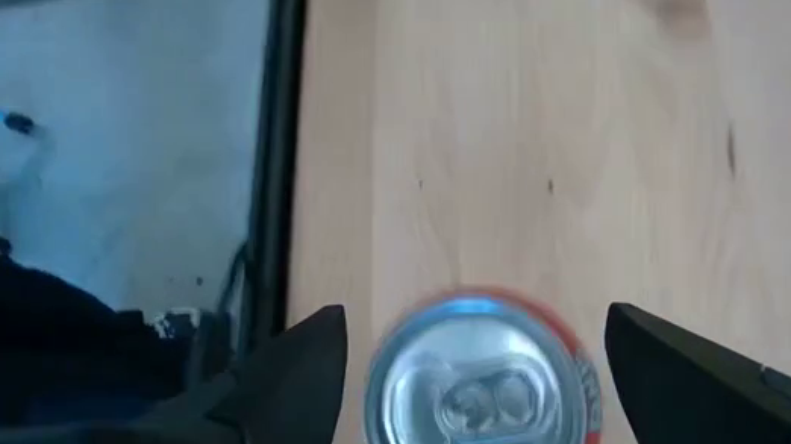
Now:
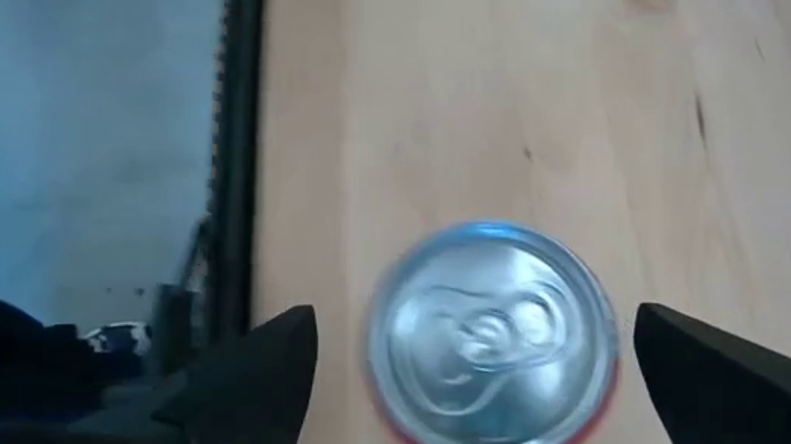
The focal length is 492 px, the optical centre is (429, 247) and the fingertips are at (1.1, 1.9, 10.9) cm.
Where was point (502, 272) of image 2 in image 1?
[490, 349]
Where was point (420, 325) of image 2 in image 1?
[413, 392]
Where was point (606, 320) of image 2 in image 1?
[583, 401]
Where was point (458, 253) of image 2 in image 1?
[452, 327]
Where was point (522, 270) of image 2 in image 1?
[509, 348]
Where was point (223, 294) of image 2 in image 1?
[259, 310]
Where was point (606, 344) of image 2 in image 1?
[584, 422]
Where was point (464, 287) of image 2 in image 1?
[454, 361]
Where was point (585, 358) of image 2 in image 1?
[561, 434]
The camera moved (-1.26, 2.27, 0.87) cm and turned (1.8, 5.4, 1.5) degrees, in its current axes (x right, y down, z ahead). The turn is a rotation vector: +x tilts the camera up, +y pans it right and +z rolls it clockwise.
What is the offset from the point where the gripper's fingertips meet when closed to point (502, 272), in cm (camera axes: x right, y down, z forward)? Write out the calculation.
Same point in image 1: (490, 349)
Lens distortion: small
Without the rotation = (490, 349) rotated by (-1.8, -5.4, -1.5) degrees = (446, 363)
Disparity in y = 363 − 272 = 91 px
Pixels from centre = 363 − 247 = 116 px
Depth = (focal length × move down − pixels from centre × move ahead) / disparity = (492 × 2.27 − 116 × 0.87) / 91 = (1116.84 − 100.92) / 91 = 1015.92 / 91 = 11.2 cm
Right of the camera = (x − centre x) × depth / focal length = (502 − 429) × 11.2 / 492 = 1.7 cm
Down from the camera = (y − centre y) × depth / focal length = (272 − 247) × 11.2 / 492 = 0.6 cm
From the fingertips = (right, down, depth) − fingertips = (1.7, 0.6, 11.2) − (1.1, 1.9, 10.9) = (0.6, -1.3, 0.3) cm
Between the fingers? maybe
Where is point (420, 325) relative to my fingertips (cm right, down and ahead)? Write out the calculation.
Same point in image 1: (413, 392)
Lens distortion: small
Without the rotation = (413, 392) rotated by (-1.8, -5.4, -1.5) degrees = (370, 411)
Disparity in y = 411 − 325 = 86 px
Pixels from centre = 411 − 247 = 164 px
Depth = (focal length × move down − pixels from centre × move ahead) / disparity = (492 × 2.27 − 164 × 0.87) / 86 = (1116.84 − 142.68) / 86 = 974.16 / 86 = 11.3 cm
Right of the camera = (x − centre x) × depth / focal length = (420 − 429) × 11.3 / 492 = -0.2 cm
Down from the camera = (y − centre y) × depth / focal length = (325 − 247) × 11.3 / 492 = 1.8 cm
From the fingertips = (right, down, depth) − fingertips = (-0.2, 1.8, 11.3) − (1.1, 1.9, 10.9) = (-1.3, -0.1, 0.4) cm
Between the fingers? yes
